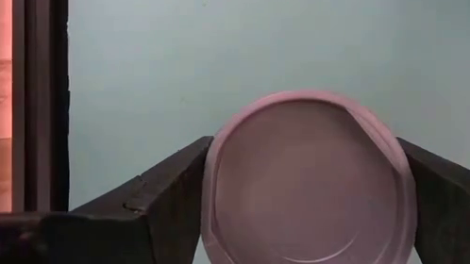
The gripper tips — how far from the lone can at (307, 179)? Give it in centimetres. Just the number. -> 2.1
